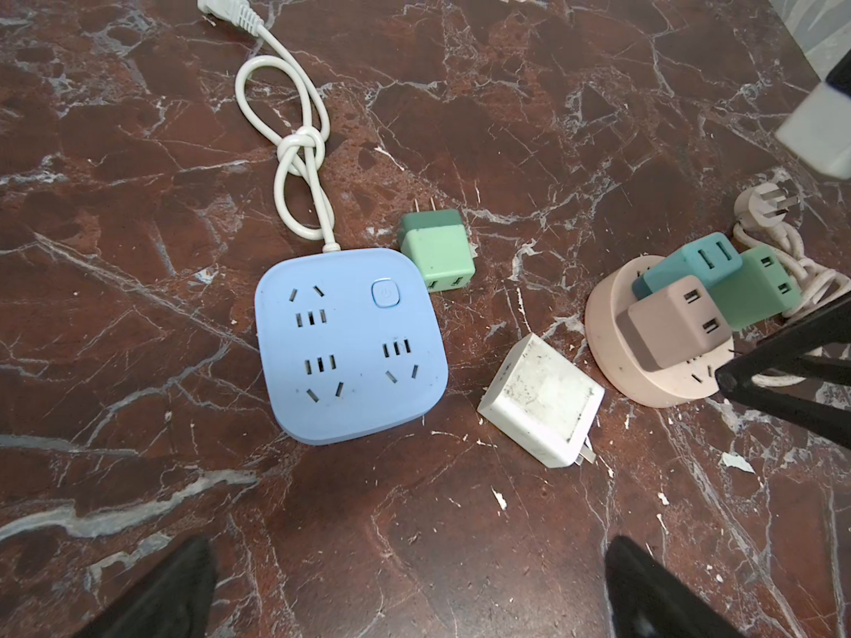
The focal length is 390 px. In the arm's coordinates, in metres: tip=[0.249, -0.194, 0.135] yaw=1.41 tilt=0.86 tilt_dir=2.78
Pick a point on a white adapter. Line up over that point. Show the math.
White adapter: at (541, 403)
Going straight down, the gripper lands at: (355, 531)
Error right in the picture ≈ 0.100 m
Error up in the picture ≈ 0.063 m
Picture right, in the arm's axes = (cos(yaw), sin(yaw)) = (cos(1.41), sin(1.41)) = (0.160, 0.987)
Picture up, in the arm's axes = (-sin(yaw), cos(yaw)) = (-0.987, 0.160)
Move = error right * picture right + error up * picture up = 0.100 * (0.160, 0.987) + 0.063 * (-0.987, 0.160) = (-0.046, 0.109) m
New position = tip + move = (0.249, -0.194) + (-0.046, 0.109) = (0.203, -0.085) m
Distance to move = sqrt((-0.046)^2 + 0.109^2) = 0.118 m
Lined up before moving (within 0.02 m)? 0.118 >= 0.02, so no
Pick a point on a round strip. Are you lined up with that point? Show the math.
Round strip: at (640, 381)
Going straight down, the gripper lands at: (355, 531)
Error right in the picture ≈ 0.176 m
Error up in the picture ≈ 0.081 m
Picture right, in the arm's axes = (cos(yaw), sin(yaw)) = (cos(1.41), sin(1.41)) = (0.160, 0.987)
Picture up, in the arm's axes = (-sin(yaw), cos(yaw)) = (-0.987, 0.160)
Move = error right * picture right + error up * picture up = 0.176 * (0.160, 0.987) + 0.081 * (-0.987, 0.160) = (-0.052, 0.187) m
New position = tip + move = (0.249, -0.194) + (-0.052, 0.187) = (0.197, -0.007) m
Distance to move = sqrt((-0.052)^2 + 0.187^2) = 0.194 m
Lined up (within 0.02 m)? 0.194 >= 0.02, so no
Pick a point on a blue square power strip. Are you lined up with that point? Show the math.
Blue square power strip: at (349, 345)
Going straight down, the gripper lands at: (355, 531)
Error right in the picture ≈ -0.012 m
Error up in the picture ≈ 0.087 m
Picture right, in the arm's axes = (cos(yaw), sin(yaw)) = (cos(1.41), sin(1.41)) = (0.160, 0.987)
Picture up, in the arm's axes = (-sin(yaw), cos(yaw)) = (-0.987, 0.160)
Move = error right * picture right + error up * picture up = -0.012 * (0.160, 0.987) + 0.087 * (-0.987, 0.160) = (-0.088, 0.002) m
New position = tip + move = (0.249, -0.194) + (-0.088, 0.002) = (0.161, -0.192) m
Distance to move = sqrt((-0.088)^2 + 0.002^2) = 0.088 m
Lined up (within 0.02 m)? 0.088 >= 0.02, so no
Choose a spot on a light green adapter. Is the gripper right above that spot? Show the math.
Light green adapter: at (438, 249)
Going straight down, the gripper lands at: (355, 531)
Error right in the picture ≈ 0.042 m
Error up in the picture ≈ 0.155 m
Picture right, in the arm's axes = (cos(yaw), sin(yaw)) = (cos(1.41), sin(1.41)) = (0.160, 0.987)
Picture up, in the arm's axes = (-sin(yaw), cos(yaw)) = (-0.987, 0.160)
Move = error right * picture right + error up * picture up = 0.042 * (0.160, 0.987) + 0.155 * (-0.987, 0.160) = (-0.146, 0.066) m
New position = tip + move = (0.249, -0.194) + (-0.146, 0.066) = (0.103, -0.128) m
Distance to move = sqrt((-0.146)^2 + 0.066^2) = 0.160 m
Lined up (within 0.02 m)? 0.160 >= 0.02, so no
